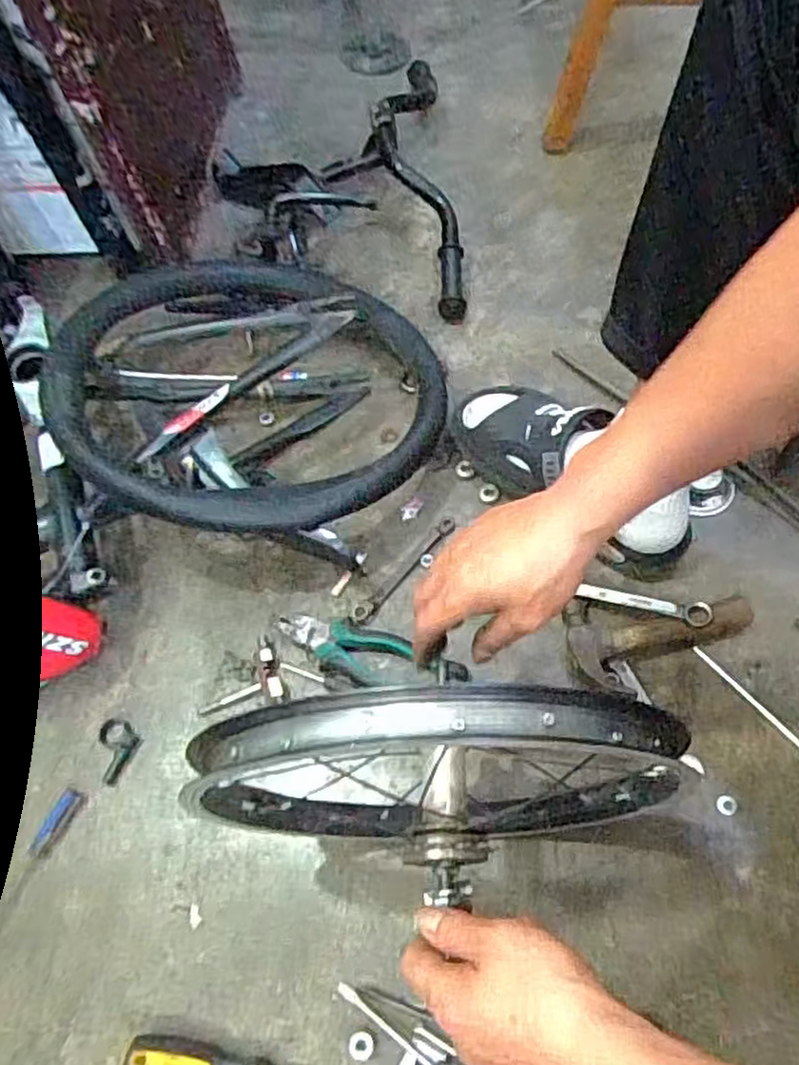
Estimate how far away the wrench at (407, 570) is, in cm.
70.2
